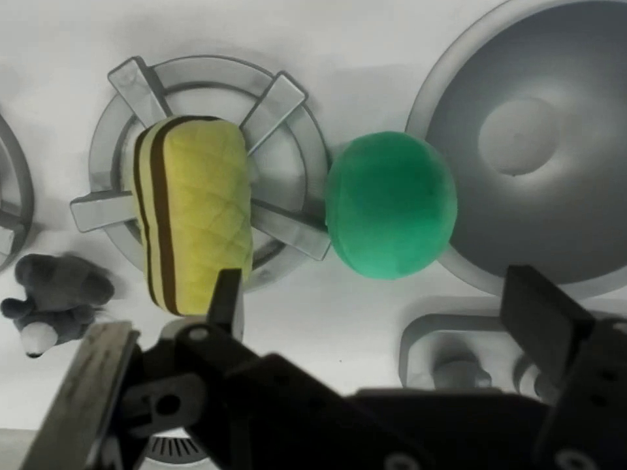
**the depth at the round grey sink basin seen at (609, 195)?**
263 millimeters

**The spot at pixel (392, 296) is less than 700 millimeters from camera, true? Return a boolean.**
true

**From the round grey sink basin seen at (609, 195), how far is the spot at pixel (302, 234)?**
165 millimeters

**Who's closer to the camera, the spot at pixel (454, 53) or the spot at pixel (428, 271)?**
the spot at pixel (454, 53)

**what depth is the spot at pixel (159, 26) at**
245 millimeters

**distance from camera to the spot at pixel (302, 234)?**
247 millimeters

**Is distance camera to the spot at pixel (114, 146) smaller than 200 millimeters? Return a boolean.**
false

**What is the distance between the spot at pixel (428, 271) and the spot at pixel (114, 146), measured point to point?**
189 millimeters

